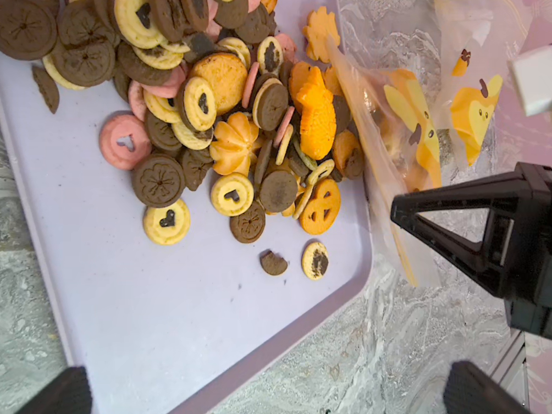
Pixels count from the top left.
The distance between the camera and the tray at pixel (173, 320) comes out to 9.5 inches.
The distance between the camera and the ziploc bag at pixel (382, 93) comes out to 13.1 inches.
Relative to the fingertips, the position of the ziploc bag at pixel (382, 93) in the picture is higher.
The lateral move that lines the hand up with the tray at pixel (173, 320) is 2.5 inches left.
